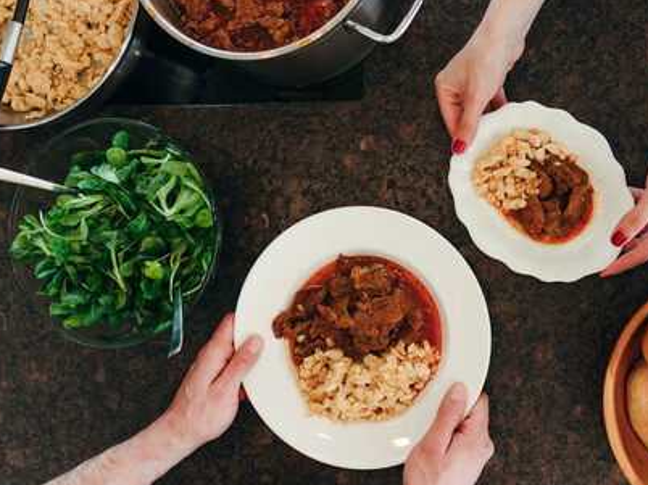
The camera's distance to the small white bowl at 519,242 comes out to 745mm.
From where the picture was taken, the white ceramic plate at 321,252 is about 751mm away.
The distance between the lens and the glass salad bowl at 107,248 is 720mm.
